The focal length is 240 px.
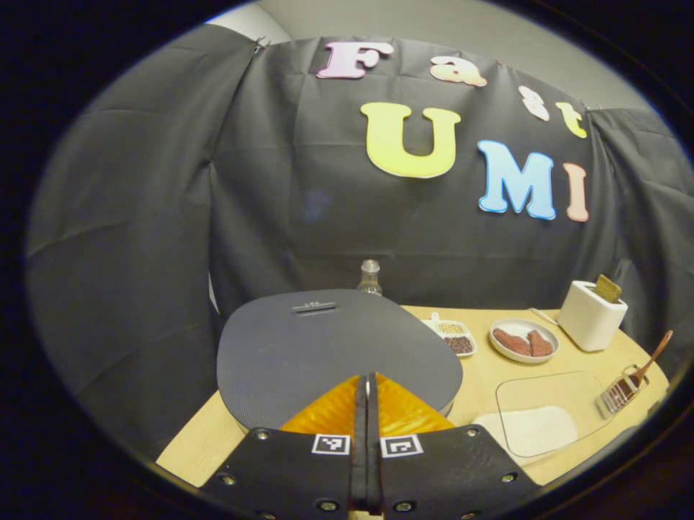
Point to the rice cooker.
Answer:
(332, 354)

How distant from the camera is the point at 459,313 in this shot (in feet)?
2.25

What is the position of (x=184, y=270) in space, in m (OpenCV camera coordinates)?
(-0.547, 0.039, 0.637)

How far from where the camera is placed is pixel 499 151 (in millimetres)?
610

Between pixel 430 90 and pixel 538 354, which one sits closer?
pixel 538 354

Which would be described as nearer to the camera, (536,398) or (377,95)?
(536,398)

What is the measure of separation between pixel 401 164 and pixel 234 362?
28.97 inches

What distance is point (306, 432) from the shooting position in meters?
0.08

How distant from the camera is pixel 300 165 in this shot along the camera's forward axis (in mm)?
715

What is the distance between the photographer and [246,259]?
0.82 metres

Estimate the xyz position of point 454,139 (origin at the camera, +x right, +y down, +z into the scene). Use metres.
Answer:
(0.360, -0.480, 0.634)

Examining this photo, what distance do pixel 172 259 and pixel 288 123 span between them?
0.66m

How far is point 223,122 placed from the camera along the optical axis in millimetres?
674

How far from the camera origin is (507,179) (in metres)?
0.62

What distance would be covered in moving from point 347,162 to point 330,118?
0.21 metres

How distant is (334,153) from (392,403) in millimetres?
774

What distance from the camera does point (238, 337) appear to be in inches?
7.89

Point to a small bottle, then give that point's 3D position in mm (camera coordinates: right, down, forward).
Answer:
(369,276), at (53, 46, 540)

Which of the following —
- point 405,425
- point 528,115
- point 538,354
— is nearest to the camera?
point 405,425
